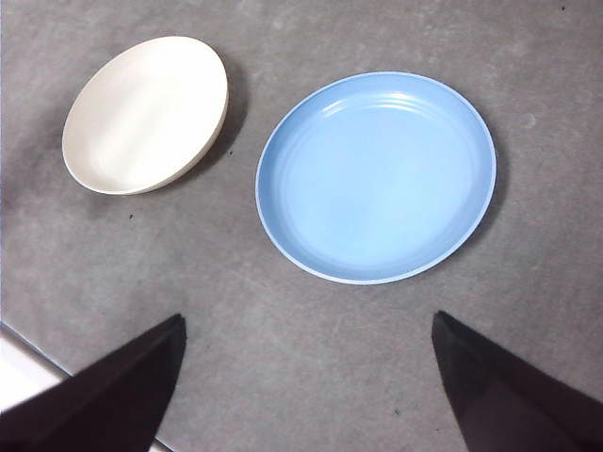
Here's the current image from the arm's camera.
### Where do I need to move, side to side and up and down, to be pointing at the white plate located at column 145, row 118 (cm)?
Move 18.5 cm left and 1.0 cm up to align with the white plate located at column 145, row 118.

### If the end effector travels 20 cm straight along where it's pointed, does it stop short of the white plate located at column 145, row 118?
yes

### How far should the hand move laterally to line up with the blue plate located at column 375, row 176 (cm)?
Just about 5.8 cm right.

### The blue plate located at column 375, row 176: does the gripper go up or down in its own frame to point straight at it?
For pointing at the blue plate located at column 375, row 176, the required vertical shift in the gripper's own frame is down.

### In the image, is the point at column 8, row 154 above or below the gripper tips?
In the image, the point at column 8, row 154 is above the gripper tips.

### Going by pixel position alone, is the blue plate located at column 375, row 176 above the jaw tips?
Yes.

